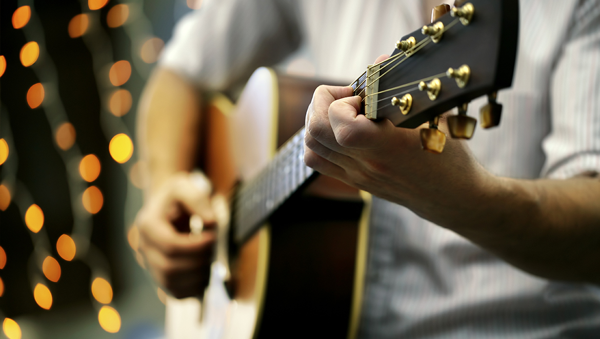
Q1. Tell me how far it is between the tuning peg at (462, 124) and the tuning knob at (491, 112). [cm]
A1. 1.8 centimetres

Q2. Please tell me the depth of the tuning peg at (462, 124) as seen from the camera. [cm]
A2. 27.9 centimetres

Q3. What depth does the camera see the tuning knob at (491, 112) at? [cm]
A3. 26.7 centimetres

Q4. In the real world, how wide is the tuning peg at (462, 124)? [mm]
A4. 17 millimetres

